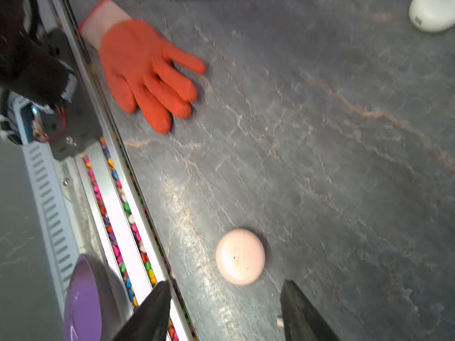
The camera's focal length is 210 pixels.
What forward advance puts the fingertips level with the orange glove near (146, 70)? Report lengths in inches. Around 8.8 inches forward.
Which way to the pink case near (240, 256) from the tool tip, left or right? It's right for the pink case near (240, 256).
How far must I push the gripper forward so the fingertips line up with the pink case near (240, 256)? Report lengths in inches. 3.3 inches in the pointing direction.
Before approaching the orange glove near (146, 70), how far must I move horizontally and vertically to be lined up? Report lengths in inches. Shift 3.7 inches to the left and 3.0 inches up.
